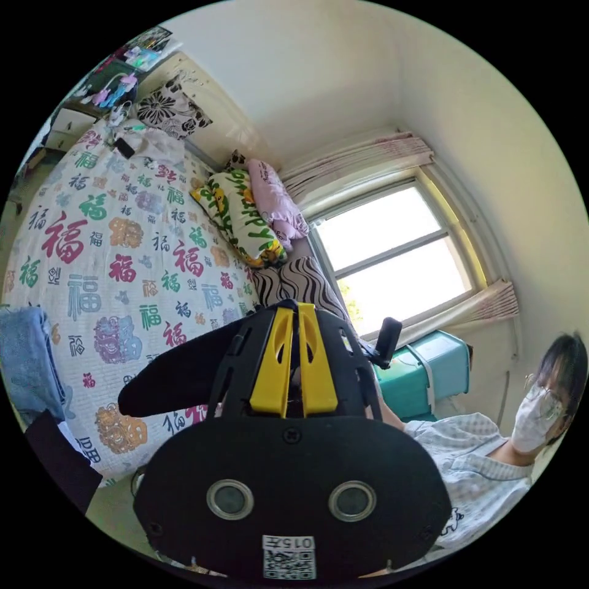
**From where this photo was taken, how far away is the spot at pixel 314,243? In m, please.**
Estimated at 1.89 m.

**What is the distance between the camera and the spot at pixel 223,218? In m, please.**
Close to 1.26 m.

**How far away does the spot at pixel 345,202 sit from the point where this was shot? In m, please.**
1.90 m.

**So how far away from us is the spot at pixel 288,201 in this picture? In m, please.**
1.44 m from the camera.

